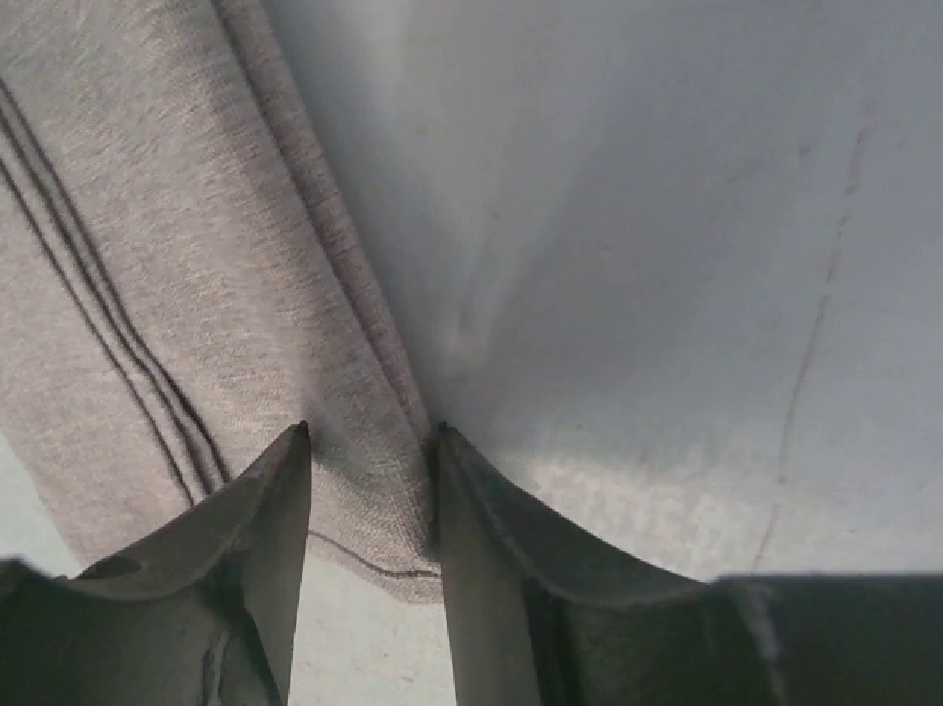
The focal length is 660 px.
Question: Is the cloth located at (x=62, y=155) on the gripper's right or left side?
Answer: left

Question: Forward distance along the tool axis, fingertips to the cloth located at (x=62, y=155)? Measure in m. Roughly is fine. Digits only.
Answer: 0.05

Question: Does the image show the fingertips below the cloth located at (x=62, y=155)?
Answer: yes

